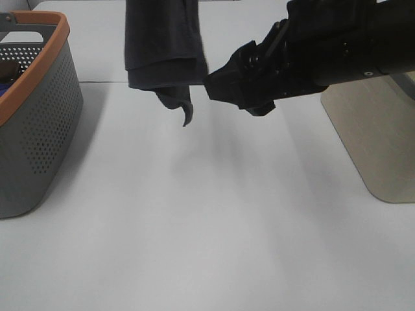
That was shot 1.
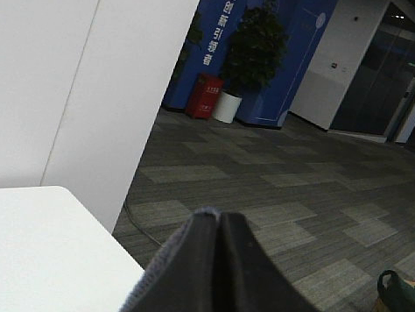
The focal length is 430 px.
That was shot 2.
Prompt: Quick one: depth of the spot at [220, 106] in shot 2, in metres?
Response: 5.81

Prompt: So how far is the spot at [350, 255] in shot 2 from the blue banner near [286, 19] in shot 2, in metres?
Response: 3.94

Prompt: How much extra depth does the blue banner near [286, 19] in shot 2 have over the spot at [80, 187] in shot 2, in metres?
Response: 4.73

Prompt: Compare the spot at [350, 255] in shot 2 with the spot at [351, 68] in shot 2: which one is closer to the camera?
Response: spot at [350, 255] in shot 2

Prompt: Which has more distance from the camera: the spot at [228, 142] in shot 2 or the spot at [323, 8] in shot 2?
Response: spot at [323, 8] in shot 2

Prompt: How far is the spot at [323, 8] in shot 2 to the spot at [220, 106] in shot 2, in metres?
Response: 2.32

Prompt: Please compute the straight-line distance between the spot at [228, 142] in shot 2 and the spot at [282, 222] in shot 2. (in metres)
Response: 1.70

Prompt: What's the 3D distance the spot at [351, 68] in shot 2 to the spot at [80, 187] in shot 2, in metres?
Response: 6.31

